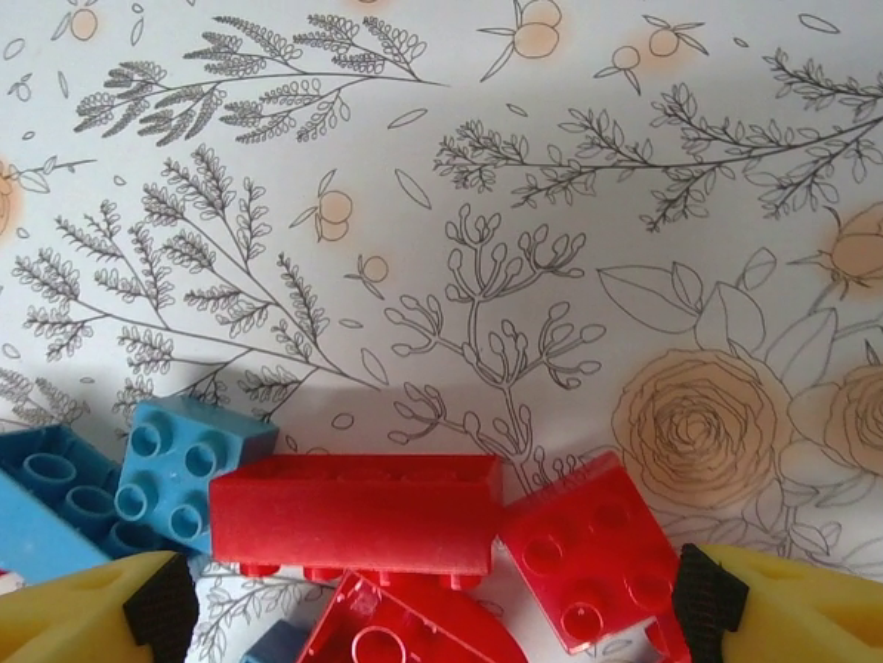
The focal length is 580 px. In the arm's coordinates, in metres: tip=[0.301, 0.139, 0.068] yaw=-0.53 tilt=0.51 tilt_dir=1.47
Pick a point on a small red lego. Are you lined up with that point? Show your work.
Small red lego: pixel (395, 517)
Spot straight below the gripper: (463, 526)
Offset right in the image: about -0.015 m
Offset up in the image: about 0.002 m
Image right, in the arm's axes = (cos(yaw), sin(yaw)) = (cos(-0.53), sin(-0.53)) = (0.863, -0.506)
Image up, in the arm's axes = (-sin(yaw), cos(yaw)) = (0.506, 0.863)
Move = offset right * image right + offset up * image up = -0.015 * (0.863, -0.506) + 0.002 * (0.506, 0.863) = (-0.012, 0.009) m
Goal = tip + move = (0.301, 0.139) + (-0.012, 0.009) = (0.289, 0.148) m
Length of the move = sqrt((-0.012)^2 + 0.009^2) = 0.015 m
Lined up (within 0.02 m)? 0.015 < 0.02, so yes
